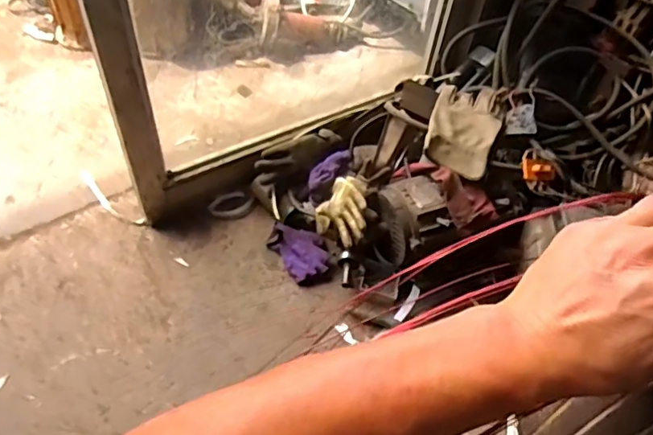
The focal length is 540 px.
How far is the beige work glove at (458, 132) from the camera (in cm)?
105.0
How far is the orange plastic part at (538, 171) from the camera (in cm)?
99.7
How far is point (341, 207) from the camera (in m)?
1.02
